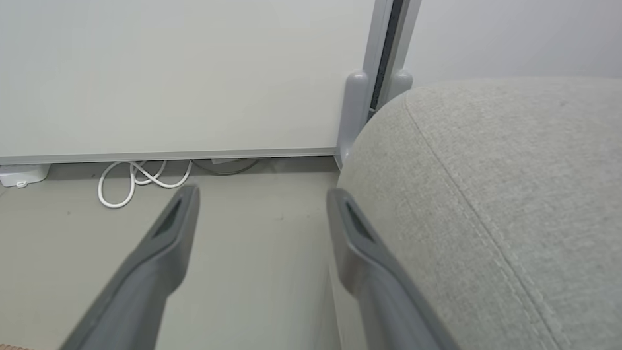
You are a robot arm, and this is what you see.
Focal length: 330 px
1. Give the range difference of the spot at (203, 148) relative to the spot at (514, 231). Round it.
Roughly 19 inches.
2. Say the depth of the spot at (43, 33). Round it.
Somewhere near 18 inches.
3. Is the spot at (599, 260) set back farther from the camera than the spot at (132, 226)? (Y/N)
N
4. Give the depth of the spot at (611, 244) relative to the camera. Round it.
Roughly 6 inches.
